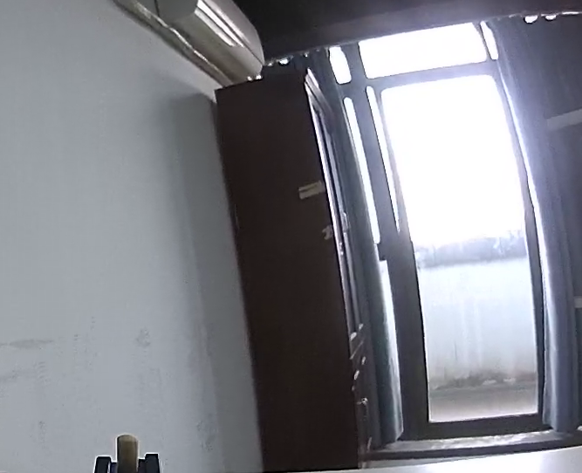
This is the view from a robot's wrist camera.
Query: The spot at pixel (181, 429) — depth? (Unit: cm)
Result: Roughly 146.2 centimeters.
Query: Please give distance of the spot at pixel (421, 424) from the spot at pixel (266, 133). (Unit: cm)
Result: 185.9 centimeters or so.
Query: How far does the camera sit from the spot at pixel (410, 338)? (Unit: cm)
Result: Maybe 297.0 centimeters.
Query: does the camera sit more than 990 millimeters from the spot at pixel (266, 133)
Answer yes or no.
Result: Yes.
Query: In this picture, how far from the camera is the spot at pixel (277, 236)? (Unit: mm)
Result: Roughly 2144 millimeters.
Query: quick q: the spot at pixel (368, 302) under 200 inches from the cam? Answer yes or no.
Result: Yes.
